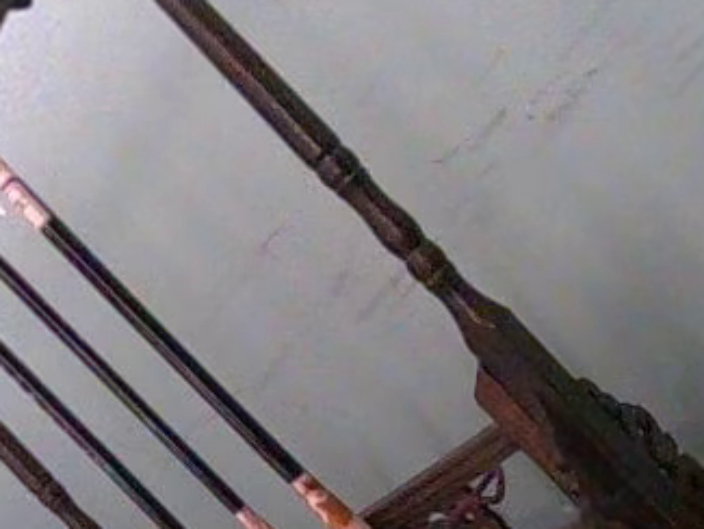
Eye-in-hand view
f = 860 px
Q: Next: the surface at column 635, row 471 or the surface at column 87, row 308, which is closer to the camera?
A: The surface at column 635, row 471
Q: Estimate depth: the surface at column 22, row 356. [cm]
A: About 57.3 cm
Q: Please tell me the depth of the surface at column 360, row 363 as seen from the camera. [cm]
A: About 45.2 cm
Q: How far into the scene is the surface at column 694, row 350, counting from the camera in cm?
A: About 36.5 cm
